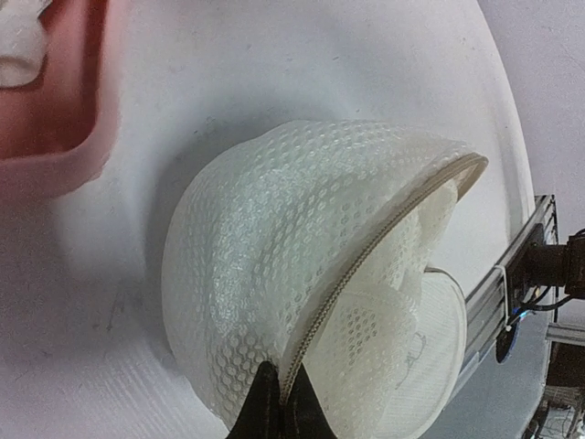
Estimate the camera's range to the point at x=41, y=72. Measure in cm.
11.7 cm
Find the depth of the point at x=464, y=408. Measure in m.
0.289 m
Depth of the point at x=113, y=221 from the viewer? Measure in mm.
138 mm
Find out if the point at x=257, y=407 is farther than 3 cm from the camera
yep
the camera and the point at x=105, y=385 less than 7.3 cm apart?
nope
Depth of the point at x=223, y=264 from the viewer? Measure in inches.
4.3 in
